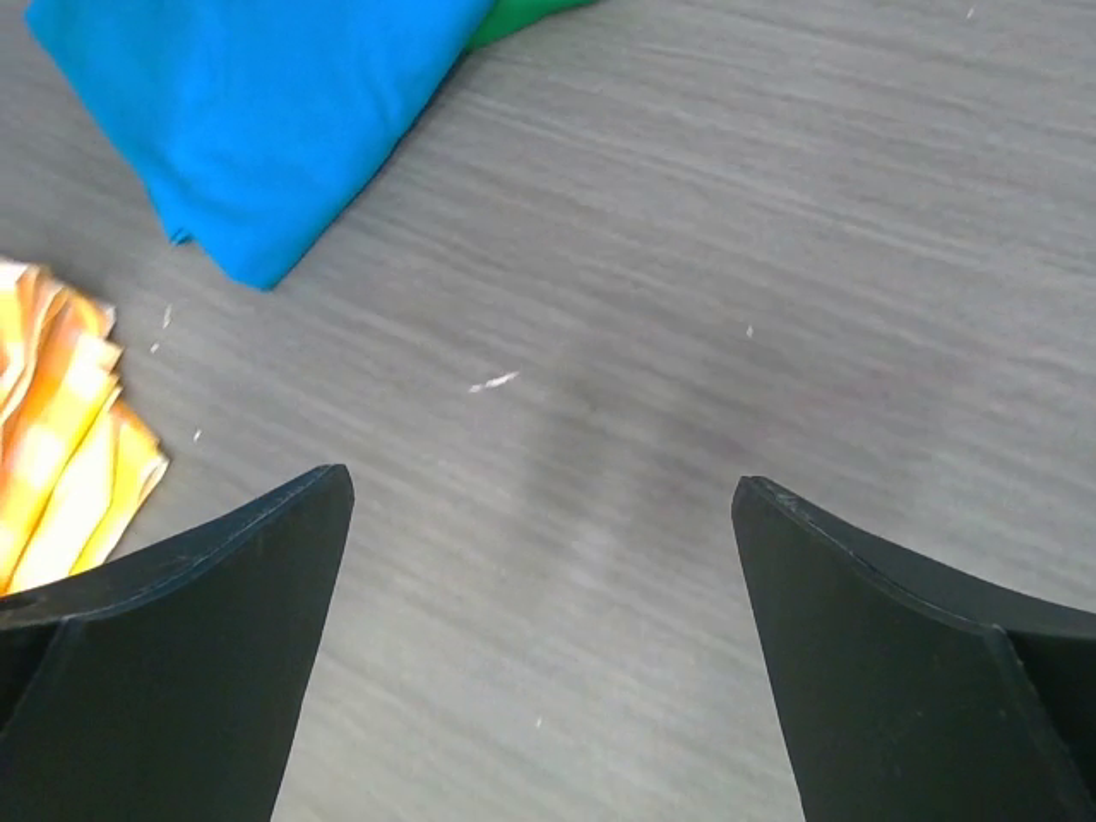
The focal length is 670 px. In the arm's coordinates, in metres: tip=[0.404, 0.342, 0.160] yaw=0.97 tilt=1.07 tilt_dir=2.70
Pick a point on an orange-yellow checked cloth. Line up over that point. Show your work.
Orange-yellow checked cloth: pixel (81, 463)
Spot straight below the gripper: (629, 508)
Gap right in the image: about -0.282 m
Gap up in the image: about 0.022 m
Image right, in the arm's axes = (cos(yaw), sin(yaw)) = (cos(0.97), sin(0.97)) = (0.565, 0.825)
Image up, in the arm's axes = (-sin(yaw), cos(yaw)) = (-0.825, 0.565)
Move = gap right * image right + gap up * image up = -0.282 * (0.565, 0.825) + 0.022 * (-0.825, 0.565) = (-0.177, -0.220) m
Goal = tip + move = (0.404, 0.342) + (-0.177, -0.220) = (0.227, 0.122) m
Distance to move = sqrt((-0.177)^2 + (-0.220)^2) = 0.282 m
Lined up before the move (within 0.02 m)? 0.282 >= 0.02, so no
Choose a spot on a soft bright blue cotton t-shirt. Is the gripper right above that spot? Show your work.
Soft bright blue cotton t-shirt: pixel (257, 112)
Spot straight below the gripper: (629, 508)
Gap right in the image: about -0.162 m
Gap up in the image: about 0.178 m
Image right, in the arm's axes = (cos(yaw), sin(yaw)) = (cos(0.97), sin(0.97)) = (0.565, 0.825)
Image up, in the arm's axes = (-sin(yaw), cos(yaw)) = (-0.825, 0.565)
Move = gap right * image right + gap up * image up = -0.162 * (0.565, 0.825) + 0.178 * (-0.825, 0.565) = (-0.238, -0.033) m
Goal = tip + move = (0.404, 0.342) + (-0.238, -0.033) = (0.166, 0.309) m
Distance to move = sqrt((-0.238)^2 + (-0.033)^2) = 0.240 m
Lined up (within 0.02 m)? 0.240 >= 0.02, so no
